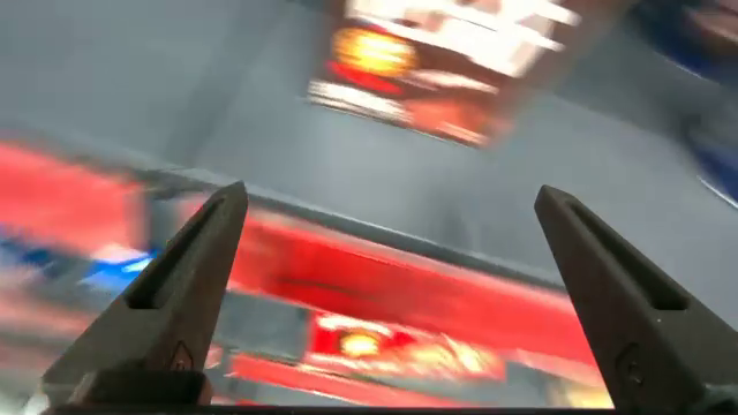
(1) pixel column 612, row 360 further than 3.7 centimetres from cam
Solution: yes
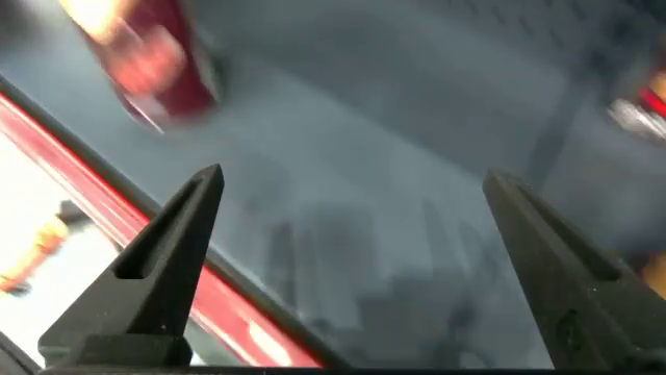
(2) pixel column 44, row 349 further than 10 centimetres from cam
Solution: no
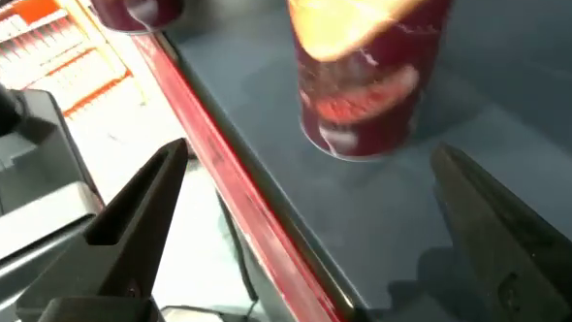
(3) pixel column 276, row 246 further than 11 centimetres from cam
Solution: yes
